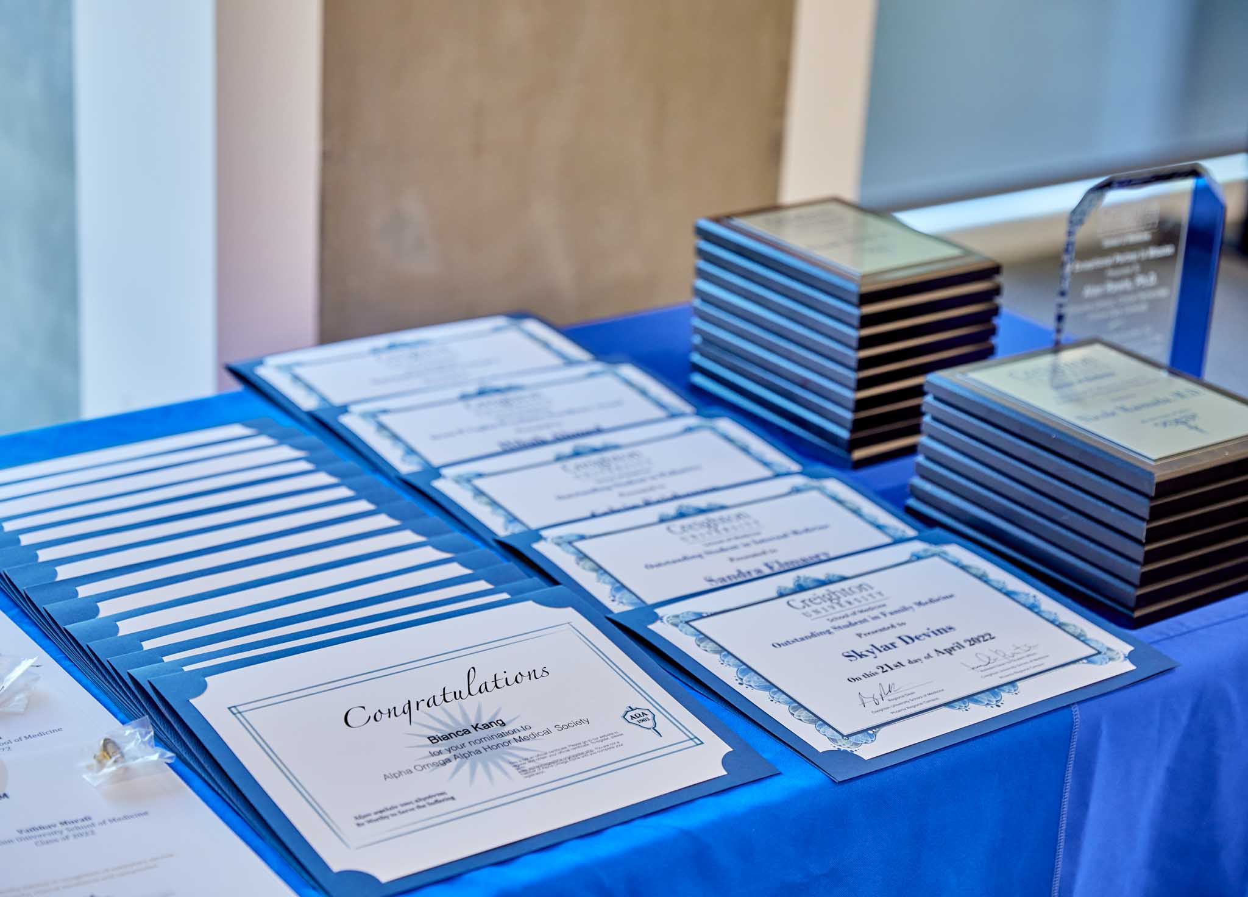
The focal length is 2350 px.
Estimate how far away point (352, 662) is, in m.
1.488
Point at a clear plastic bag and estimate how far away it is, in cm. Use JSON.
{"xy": [125, 754], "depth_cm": 139.8}
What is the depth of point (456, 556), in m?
1.652
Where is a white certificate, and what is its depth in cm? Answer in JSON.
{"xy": [454, 736], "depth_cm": 142.8}
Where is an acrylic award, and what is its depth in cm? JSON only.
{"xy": [1143, 265], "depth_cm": 196.4}
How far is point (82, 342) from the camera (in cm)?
240.9
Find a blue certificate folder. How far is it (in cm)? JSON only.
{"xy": [845, 750], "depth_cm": 145.8}
